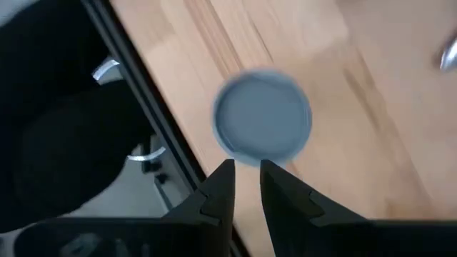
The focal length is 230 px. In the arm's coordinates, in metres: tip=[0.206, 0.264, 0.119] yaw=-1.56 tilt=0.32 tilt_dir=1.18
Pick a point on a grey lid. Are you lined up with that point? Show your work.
Grey lid: at (262, 110)
Where the gripper would land: (266, 138)
Gap right in the image ≈ -0.004 m
Gap up in the image ≈ 0.019 m
Image right, in the arm's axes = (cos(yaw), sin(yaw)) = (cos(-1.56), sin(-1.56)) = (0.011, -1.000)
Image up, in the arm's axes = (-sin(yaw), cos(yaw)) = (1.000, 0.011)
Move = gap right * image right + gap up * image up = -0.004 * (0.011, -1.000) + 0.019 * (1.000, 0.011) = (0.019, 0.004) m
Goal = tip + move = (0.206, 0.264) + (0.019, 0.004) = (0.225, 0.268) m
Length of the move = sqrt(0.019^2 + 0.004^2) = 0.019 m
Lined up (within 0.02 m)? 0.019 < 0.02, so yes
